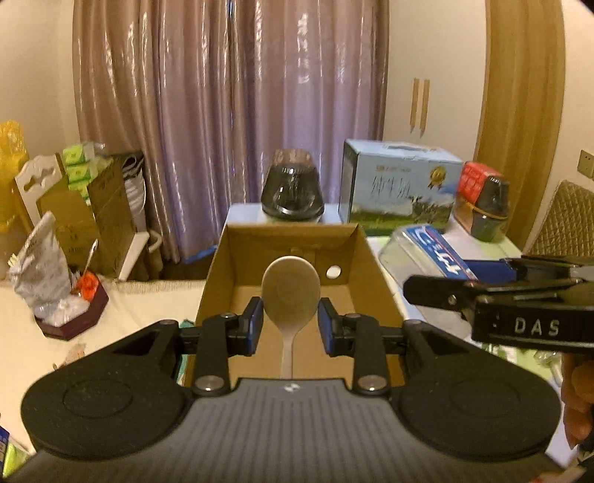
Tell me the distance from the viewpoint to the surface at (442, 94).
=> It's about 83.2 centimeters away.
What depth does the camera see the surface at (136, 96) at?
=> The surface at (136, 96) sits about 118.6 centimeters away.
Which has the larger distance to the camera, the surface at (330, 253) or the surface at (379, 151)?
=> That would be the surface at (379, 151).
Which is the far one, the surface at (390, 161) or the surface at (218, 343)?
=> The surface at (390, 161), it's more distant.
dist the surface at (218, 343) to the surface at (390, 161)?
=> Estimated: 54.4 centimeters.
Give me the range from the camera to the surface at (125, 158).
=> Looks like 122.4 centimeters.
